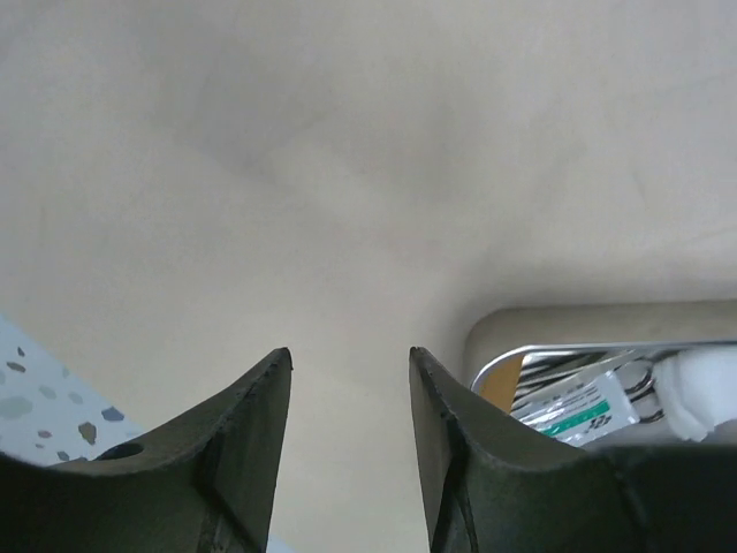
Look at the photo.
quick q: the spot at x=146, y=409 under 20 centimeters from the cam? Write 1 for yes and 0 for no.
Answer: 0
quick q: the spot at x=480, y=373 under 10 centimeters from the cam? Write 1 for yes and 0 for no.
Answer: 0
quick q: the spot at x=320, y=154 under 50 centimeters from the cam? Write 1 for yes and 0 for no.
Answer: 1
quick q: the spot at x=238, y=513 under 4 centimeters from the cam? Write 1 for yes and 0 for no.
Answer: 0
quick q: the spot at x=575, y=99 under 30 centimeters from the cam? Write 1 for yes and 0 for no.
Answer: 1
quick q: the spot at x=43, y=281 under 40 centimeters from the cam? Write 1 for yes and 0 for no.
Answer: 1
